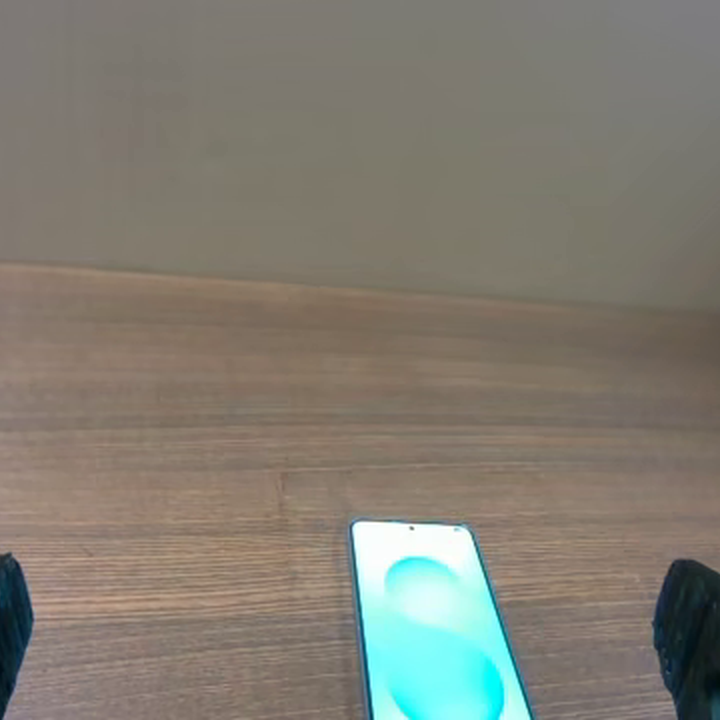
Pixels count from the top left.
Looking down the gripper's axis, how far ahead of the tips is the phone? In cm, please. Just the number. 12.8
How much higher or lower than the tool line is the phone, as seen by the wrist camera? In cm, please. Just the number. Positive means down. +17.7
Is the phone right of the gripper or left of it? right
